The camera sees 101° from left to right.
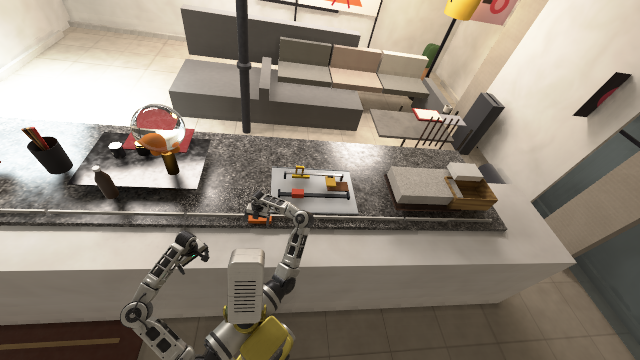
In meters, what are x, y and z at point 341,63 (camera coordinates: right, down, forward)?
(0.345, -1.868, 4.288)

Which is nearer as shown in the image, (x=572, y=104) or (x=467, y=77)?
(x=572, y=104)

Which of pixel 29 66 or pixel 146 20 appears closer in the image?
pixel 29 66

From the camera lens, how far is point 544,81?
10.426ft

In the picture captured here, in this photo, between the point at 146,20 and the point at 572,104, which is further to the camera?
the point at 146,20

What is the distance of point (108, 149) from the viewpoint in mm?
1746

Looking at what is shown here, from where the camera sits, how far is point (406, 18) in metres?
5.213

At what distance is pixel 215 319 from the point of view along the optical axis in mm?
2083

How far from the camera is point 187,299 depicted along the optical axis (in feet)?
5.858

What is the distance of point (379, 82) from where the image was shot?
13.964ft

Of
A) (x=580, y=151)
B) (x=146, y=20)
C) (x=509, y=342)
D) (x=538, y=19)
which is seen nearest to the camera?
(x=509, y=342)

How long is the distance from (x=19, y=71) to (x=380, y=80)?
5147 mm

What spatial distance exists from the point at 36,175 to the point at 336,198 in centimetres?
187.4

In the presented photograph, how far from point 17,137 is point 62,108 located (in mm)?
2033

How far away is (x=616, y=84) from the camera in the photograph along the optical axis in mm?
2464

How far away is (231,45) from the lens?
4.008 metres

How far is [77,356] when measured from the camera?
1.791 m

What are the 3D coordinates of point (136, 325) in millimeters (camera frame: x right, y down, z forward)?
(-633, 502, 923)

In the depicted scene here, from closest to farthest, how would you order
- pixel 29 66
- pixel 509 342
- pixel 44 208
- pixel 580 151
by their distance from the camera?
pixel 44 208 → pixel 509 342 → pixel 580 151 → pixel 29 66

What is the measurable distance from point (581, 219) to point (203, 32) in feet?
16.938

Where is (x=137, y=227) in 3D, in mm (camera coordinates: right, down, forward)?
(-1063, 277, 1557)

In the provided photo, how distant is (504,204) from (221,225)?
2.215 m

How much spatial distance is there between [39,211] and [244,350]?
1413 mm
